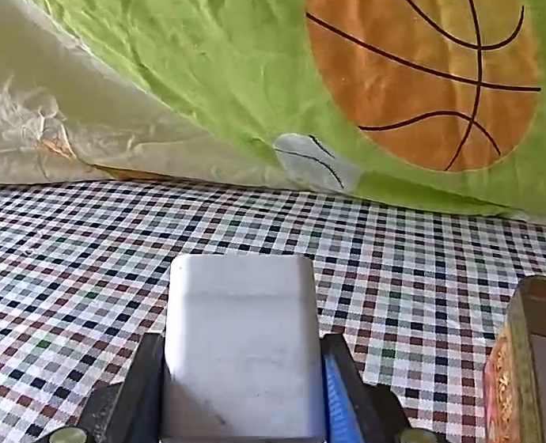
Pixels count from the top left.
Estimate depth: point (243,278).

In this image, the depth of point (243,278) is roughly 11.7 cm.

Which one is farther, camera-wise: point (28,219) or point (425,70)?

Comparing point (425,70) and point (28,219), the more distant object is point (28,219).

Depth of point (430,131) from the viewer?

Point (430,131) has a depth from the camera of 29.4 cm.

I need to know which of point (180,362) and point (75,294) is farther from the camera.

Looking at point (180,362) and point (75,294), the one further back is point (75,294).

